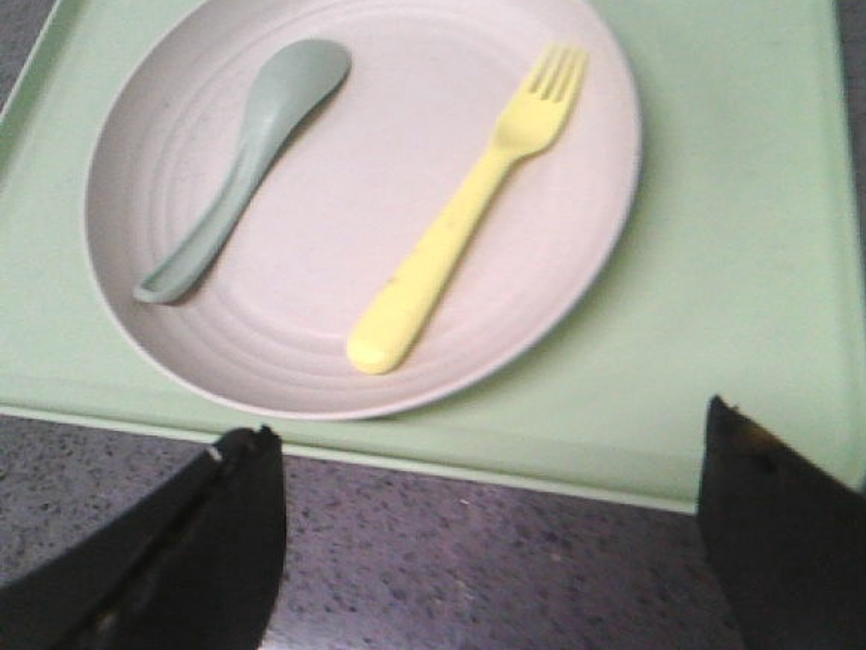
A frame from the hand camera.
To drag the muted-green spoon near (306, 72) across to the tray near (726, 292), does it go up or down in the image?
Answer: down
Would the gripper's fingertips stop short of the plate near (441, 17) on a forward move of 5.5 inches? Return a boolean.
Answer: true
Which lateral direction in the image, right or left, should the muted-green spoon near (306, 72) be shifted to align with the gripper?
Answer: right
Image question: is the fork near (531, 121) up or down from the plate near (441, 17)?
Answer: down
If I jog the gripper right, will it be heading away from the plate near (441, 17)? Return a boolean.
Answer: true
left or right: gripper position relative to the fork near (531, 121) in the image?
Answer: left
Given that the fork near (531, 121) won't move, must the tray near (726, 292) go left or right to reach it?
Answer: left
